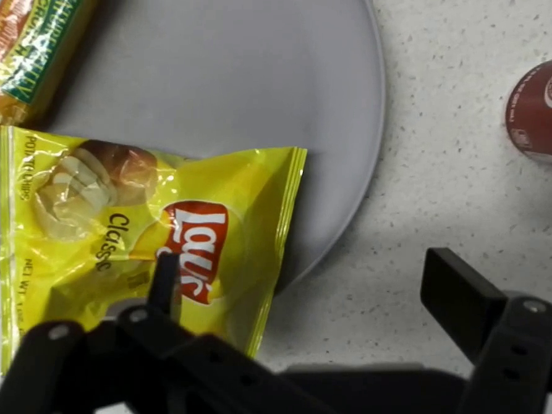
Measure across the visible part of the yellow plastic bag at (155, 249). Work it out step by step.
Actual size ≈ 15.1 cm
Edges: (1, 248), (283, 250)
Size in the image = sqrt((283 - 1)^2 + (250 - 248)^2) = 282 px
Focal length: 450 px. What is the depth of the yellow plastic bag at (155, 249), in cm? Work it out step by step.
Distance = focal length * actual size / size in the image = 450 * 15.1 / 282 = 24.1 cm
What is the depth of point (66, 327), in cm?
10.8
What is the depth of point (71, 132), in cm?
26.4
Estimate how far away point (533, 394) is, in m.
0.076
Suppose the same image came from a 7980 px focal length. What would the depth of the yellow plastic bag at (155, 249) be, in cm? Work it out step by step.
Distance = focal length * actual size / size in the image = 7980 * 15.1 / 282 = 427.3 cm
